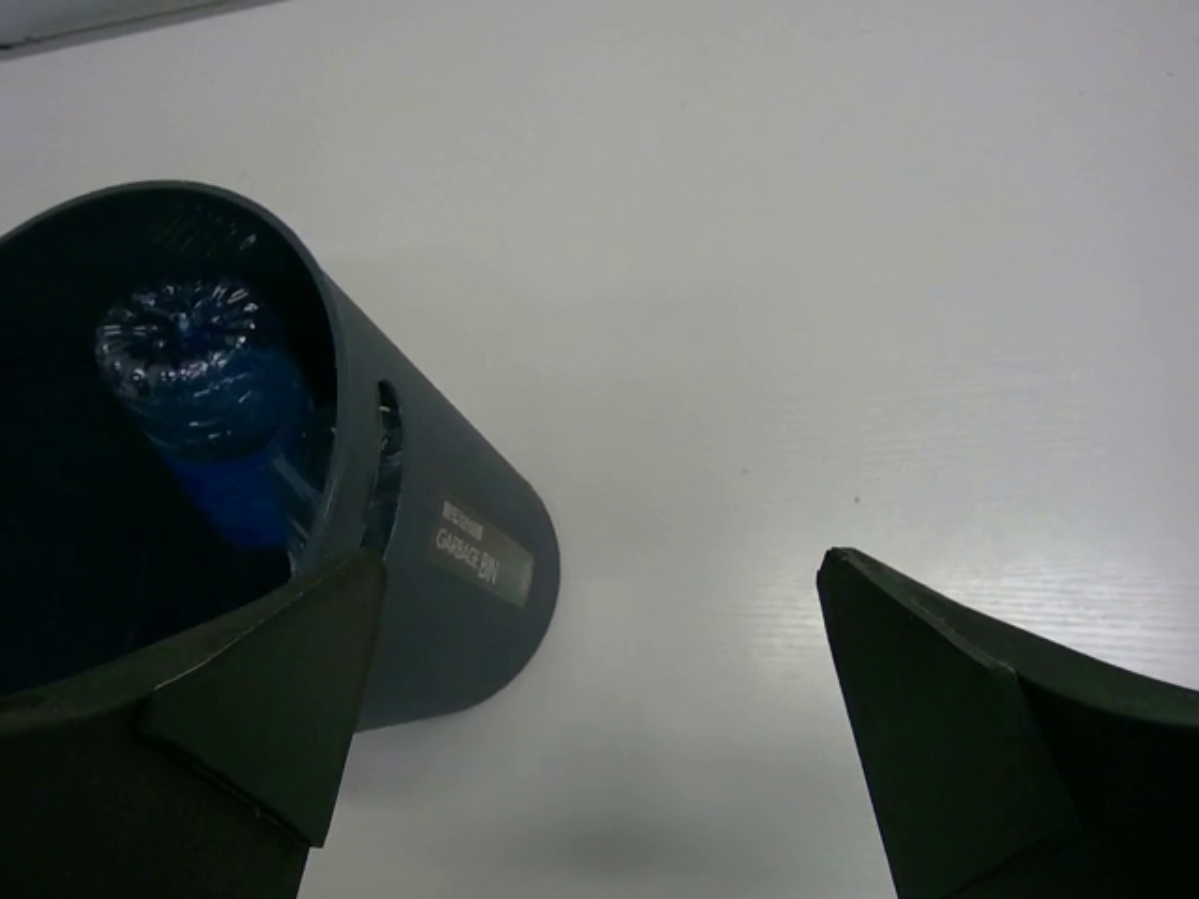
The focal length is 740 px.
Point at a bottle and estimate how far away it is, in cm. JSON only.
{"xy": [193, 356], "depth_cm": 25.6}
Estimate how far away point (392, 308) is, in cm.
50.0
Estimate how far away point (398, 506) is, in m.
0.221
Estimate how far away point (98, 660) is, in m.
0.296
